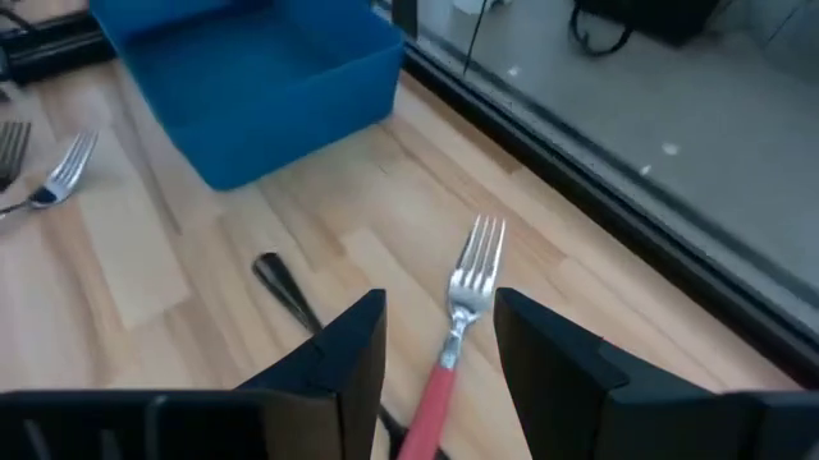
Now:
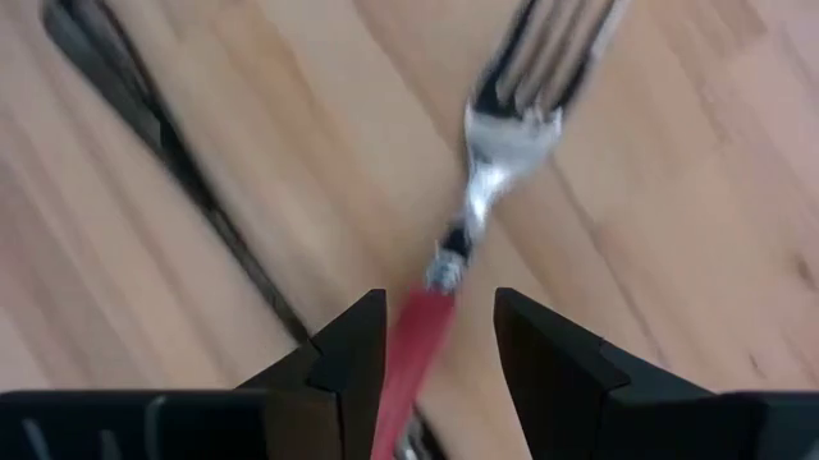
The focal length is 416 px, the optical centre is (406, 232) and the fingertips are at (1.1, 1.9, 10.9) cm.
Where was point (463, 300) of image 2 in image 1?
[458, 378]
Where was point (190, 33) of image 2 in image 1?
[319, 270]
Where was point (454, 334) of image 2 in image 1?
[458, 397]
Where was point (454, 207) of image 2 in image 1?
[447, 334]
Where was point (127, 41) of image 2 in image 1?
[289, 275]
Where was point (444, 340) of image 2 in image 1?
[453, 398]
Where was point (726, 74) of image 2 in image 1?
[556, 272]
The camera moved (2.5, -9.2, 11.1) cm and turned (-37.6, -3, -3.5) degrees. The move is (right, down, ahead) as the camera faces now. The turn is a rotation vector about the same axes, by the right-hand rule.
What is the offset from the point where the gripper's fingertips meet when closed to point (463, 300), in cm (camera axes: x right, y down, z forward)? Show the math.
In image 1: (458, 378)
Lens distortion: small
Without the rotation = (458, 378) rotated by (37.6, 3, 3.5) degrees = (480, 99)
Parallax in y = 99 - 300 = -201 px
Pixels from centre = 99 - 232 = -133 px
Depth = (focal length * move down - pixels from centre * move ahead) / parallax = (416 * (-9.2) - (-133) * 11.1) / (-201) = (-3827.2 - (-1476.3)) / (-201) = -2350.9 / (-201) = 11.7 cm
Right of the camera = (x - centre x) * depth / focal length = (463 - 406) * 11.7 / 416 = 1.6 cm
Down from the camera = (y - centre y) * depth / focal length = (300 - 232) * 11.7 / 416 = 1.9 cm
From the fingertips = (right, down, depth) - fingertips = (1.6, 1.9, 11.7) - (1.1, 1.9, 10.9) = (0.5, 0.0, 0.8) cm
If I closed now, would that point be between the fingertips? maybe
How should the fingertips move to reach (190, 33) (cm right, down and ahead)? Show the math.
In image 1: (319, 270)
Lens distortion: small
Without the rotation = (319, 270) rotated by (37.6, 3, 3.5) degrees = (336, -37)
Parallax in x = 336 - 190 = 146 px
Pixels from centre = 336 - 406 = -70 px
Depth = (focal length * move right - pixels from centre * move ahead) / parallax = (416 * 2.5 - (-70) * 11.1) / 146 = (1040 - (-777)) / 146 = 1817 / 146 = 12.4 cm
Right of the camera ≈ -6.5 cm
Down from the camera ≈ -6.1 cm
From the fingertips = (right, down, depth) - fingertips = (-6.5, -6.1, 12.4) - (1.1, 1.9, 10.9) = (-7.6, -8.0, 1.5) cm
If I closed now, would that point be between the fingertips? no
